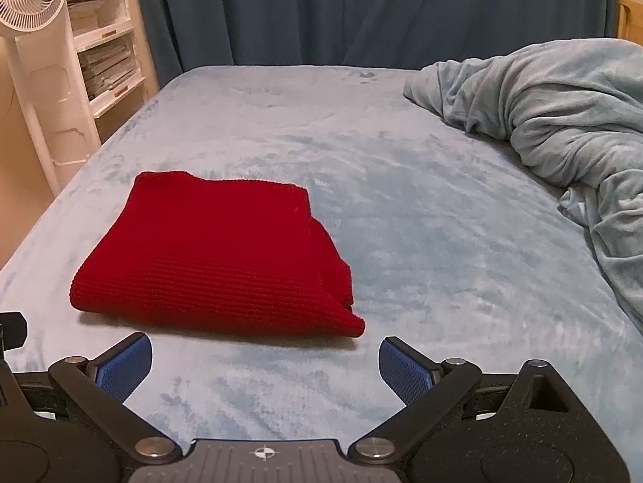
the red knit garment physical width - 0.317 m
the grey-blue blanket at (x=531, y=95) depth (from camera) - 0.580 m
